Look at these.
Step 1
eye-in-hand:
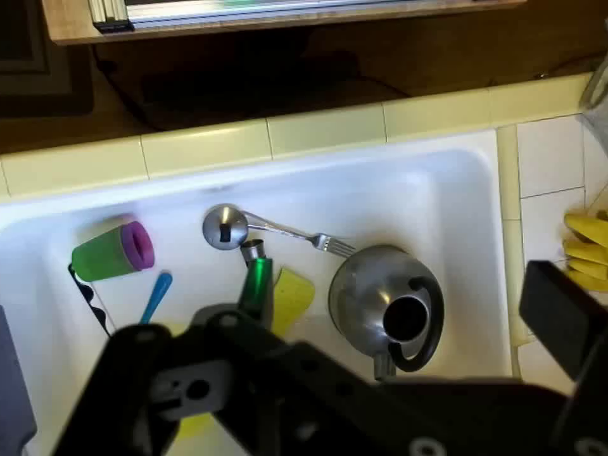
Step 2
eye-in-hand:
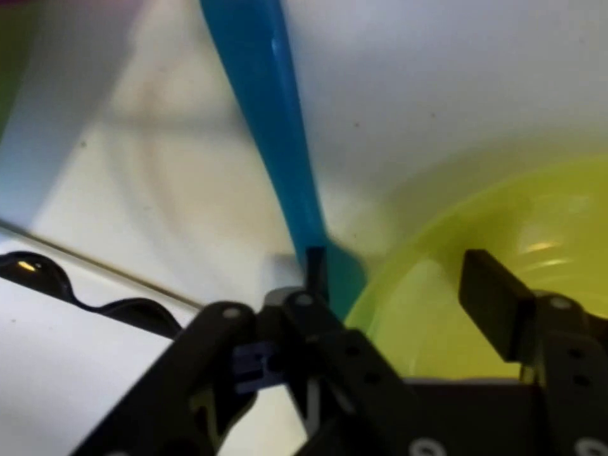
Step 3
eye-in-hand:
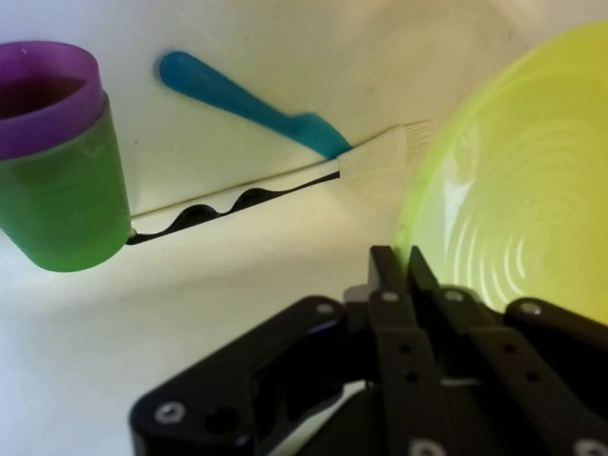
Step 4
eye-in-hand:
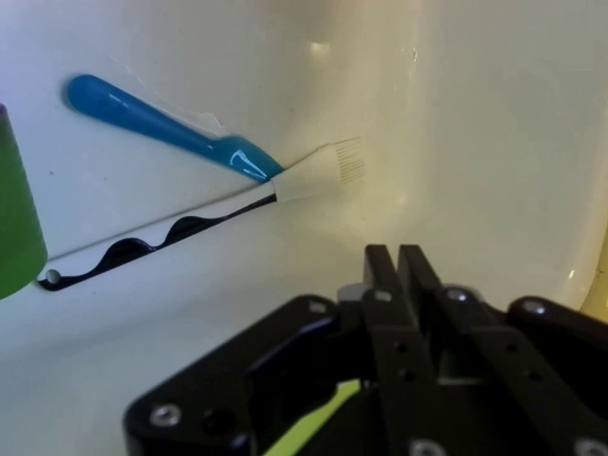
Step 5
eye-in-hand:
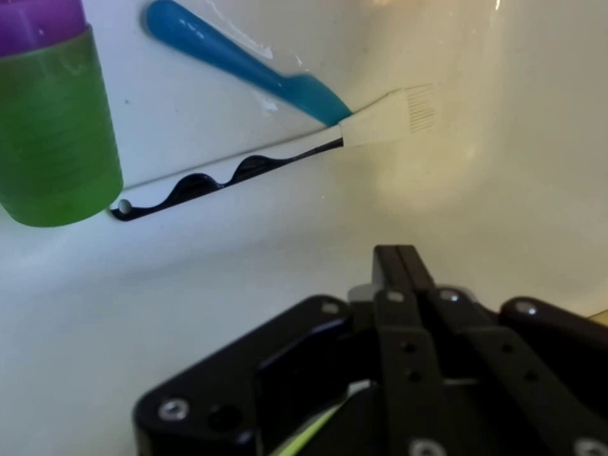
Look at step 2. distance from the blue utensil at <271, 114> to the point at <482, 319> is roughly 9.5cm
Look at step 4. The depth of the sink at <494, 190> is 36.6cm.
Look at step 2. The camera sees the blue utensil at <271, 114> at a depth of 15.2cm.
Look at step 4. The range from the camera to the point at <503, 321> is 12.3cm.
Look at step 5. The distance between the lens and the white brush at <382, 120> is 35.5cm.
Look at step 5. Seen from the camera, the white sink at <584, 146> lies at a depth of 33.8cm.
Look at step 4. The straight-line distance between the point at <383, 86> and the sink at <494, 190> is 12.3cm.
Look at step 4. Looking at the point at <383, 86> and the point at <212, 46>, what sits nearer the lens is the point at <212, 46>.
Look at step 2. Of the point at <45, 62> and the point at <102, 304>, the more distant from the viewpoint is the point at <102, 304>.
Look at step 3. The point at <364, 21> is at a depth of 30.8cm.
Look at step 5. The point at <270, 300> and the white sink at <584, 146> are 26.1cm apart.
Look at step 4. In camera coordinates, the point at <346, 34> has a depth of 35.2cm.
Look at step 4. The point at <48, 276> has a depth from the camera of 28.8cm.
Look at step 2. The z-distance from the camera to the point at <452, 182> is 16.3cm.
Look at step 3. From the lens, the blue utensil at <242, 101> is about 30.1cm away.
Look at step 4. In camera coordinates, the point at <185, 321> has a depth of 34.6cm.
